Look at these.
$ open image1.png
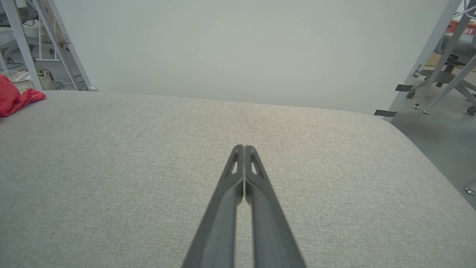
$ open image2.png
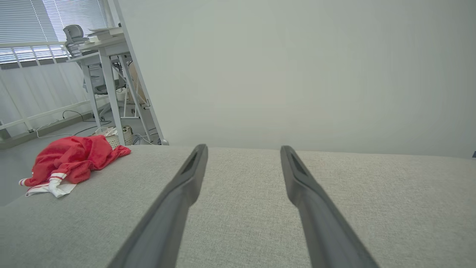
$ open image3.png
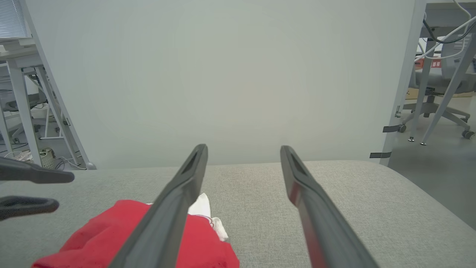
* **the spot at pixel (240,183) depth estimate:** 38.3 cm
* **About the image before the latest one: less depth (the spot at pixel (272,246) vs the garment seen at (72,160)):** the spot at pixel (272,246)
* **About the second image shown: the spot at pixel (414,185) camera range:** 29.1 cm
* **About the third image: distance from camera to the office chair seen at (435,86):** 123.3 cm
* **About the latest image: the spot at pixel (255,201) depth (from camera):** 32.9 cm
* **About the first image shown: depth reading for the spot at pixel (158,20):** 56.1 cm
